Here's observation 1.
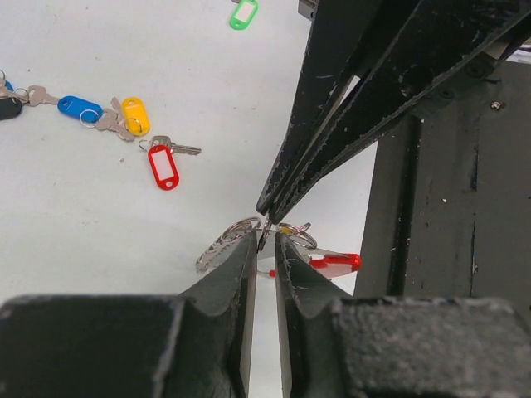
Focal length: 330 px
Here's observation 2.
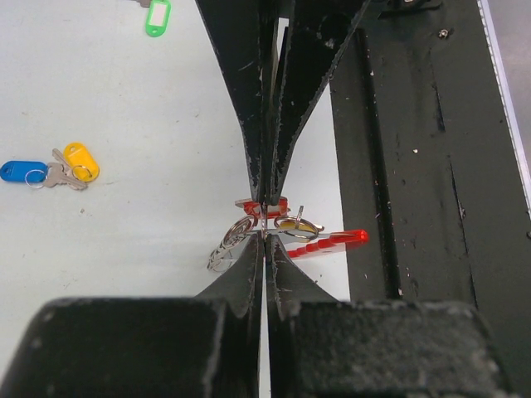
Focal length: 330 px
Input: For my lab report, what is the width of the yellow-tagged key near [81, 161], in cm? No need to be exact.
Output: 2
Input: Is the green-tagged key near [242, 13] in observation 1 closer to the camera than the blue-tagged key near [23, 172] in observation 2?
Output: No.
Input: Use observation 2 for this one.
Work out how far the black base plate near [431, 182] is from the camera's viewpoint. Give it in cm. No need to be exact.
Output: 29
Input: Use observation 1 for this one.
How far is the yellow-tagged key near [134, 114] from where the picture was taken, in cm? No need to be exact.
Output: 33
